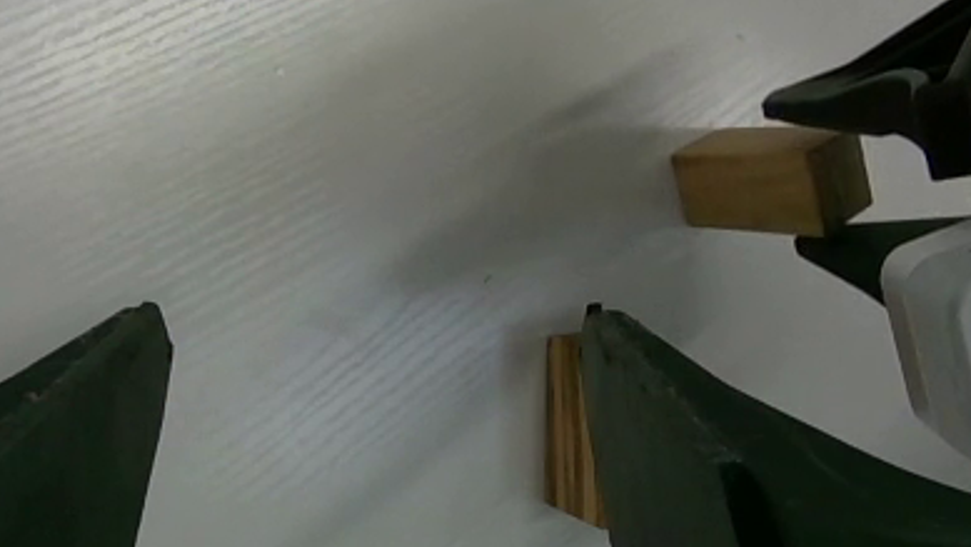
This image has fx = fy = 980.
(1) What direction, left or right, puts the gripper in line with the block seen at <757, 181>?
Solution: right
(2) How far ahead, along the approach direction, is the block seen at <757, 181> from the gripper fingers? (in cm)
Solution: 14.0
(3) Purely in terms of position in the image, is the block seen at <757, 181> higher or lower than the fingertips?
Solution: higher
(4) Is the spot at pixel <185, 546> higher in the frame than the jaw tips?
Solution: no
